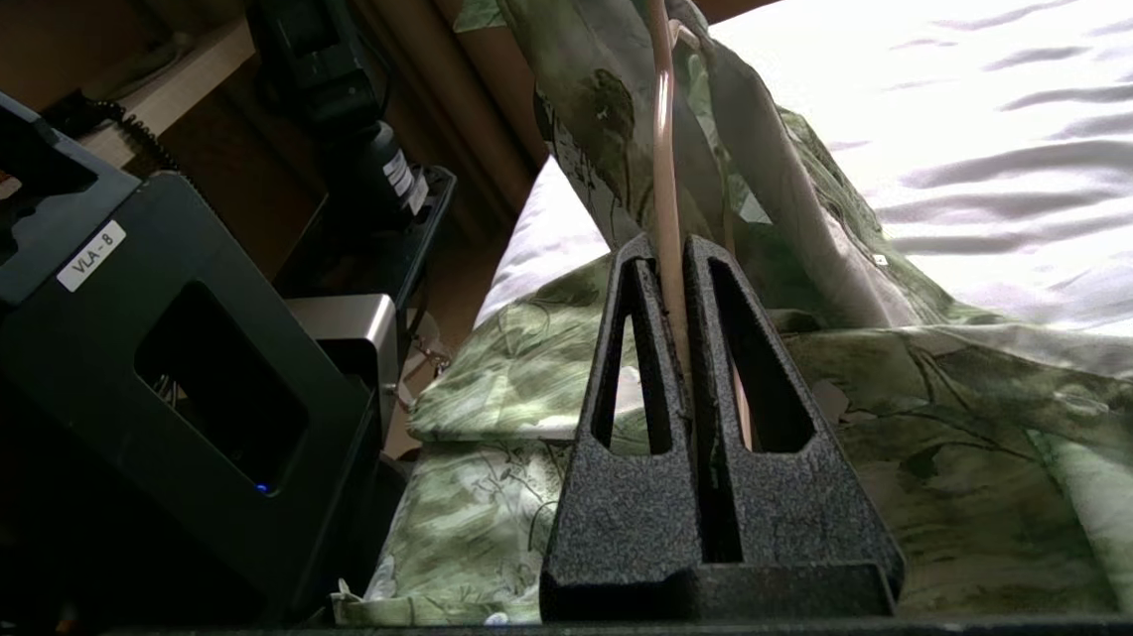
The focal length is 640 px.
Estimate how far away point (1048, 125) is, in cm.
41.6
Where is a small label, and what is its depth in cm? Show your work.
Position in the image: (85, 262)
Edges: (63, 285), (120, 227)
Span in the image = sqrt((120 - 63)^2 + (285 - 227)^2) = 81 px
Actual span: about 3.7 cm
Depth = focal length * actual span / span in the image = 640 * 3.7 / 81 = 29.2 cm
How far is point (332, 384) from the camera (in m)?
0.47
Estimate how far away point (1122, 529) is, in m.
0.22
